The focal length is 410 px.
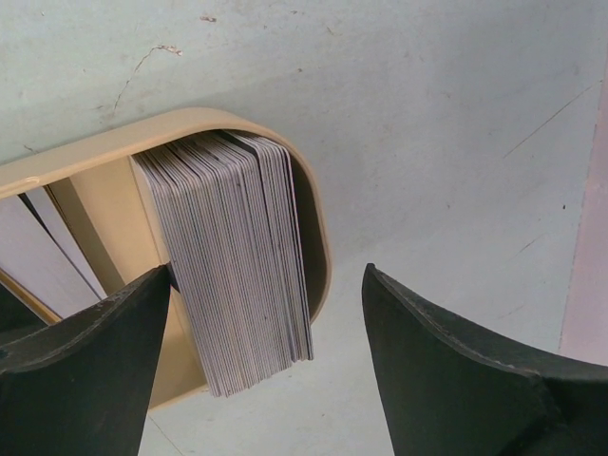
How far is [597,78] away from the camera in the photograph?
249 millimetres

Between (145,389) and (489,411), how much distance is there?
89mm

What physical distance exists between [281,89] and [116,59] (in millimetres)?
65

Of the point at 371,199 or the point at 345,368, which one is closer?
the point at 371,199

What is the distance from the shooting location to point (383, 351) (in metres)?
0.123

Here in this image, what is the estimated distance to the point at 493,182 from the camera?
0.248 metres

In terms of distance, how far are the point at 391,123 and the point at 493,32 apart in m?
0.067

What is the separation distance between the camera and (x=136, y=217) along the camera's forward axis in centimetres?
15.9

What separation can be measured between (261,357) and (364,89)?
12.4cm

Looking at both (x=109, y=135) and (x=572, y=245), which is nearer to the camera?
(x=109, y=135)

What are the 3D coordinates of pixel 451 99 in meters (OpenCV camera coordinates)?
(0.073, -0.064, 0.211)

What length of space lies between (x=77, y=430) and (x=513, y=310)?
0.310 metres

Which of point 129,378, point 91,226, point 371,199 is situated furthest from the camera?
point 371,199

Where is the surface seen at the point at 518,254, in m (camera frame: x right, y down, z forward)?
(0.143, 0.018, 0.287)

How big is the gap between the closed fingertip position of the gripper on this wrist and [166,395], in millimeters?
66

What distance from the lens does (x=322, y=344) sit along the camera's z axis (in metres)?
0.244

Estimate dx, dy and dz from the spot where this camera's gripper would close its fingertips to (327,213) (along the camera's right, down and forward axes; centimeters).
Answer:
(2.5, -2.4, 5.8)

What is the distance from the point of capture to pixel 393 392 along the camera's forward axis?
4.44 inches

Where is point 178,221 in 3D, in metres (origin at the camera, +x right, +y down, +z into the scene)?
(-0.036, -0.002, 0.115)

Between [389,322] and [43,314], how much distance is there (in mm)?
127

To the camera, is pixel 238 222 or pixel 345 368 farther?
pixel 345 368

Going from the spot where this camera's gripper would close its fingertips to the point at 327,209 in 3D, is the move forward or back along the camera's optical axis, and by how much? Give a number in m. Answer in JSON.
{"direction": "forward", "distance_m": 0.057}

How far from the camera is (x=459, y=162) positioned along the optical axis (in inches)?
9.08

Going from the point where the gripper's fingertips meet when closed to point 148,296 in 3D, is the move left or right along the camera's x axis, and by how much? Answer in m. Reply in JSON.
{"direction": "left", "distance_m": 0.031}

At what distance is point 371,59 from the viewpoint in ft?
0.602

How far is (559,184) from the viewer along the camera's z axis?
27.5 cm

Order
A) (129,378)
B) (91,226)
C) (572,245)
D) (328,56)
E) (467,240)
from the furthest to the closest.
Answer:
(572,245) > (467,240) > (328,56) > (91,226) > (129,378)
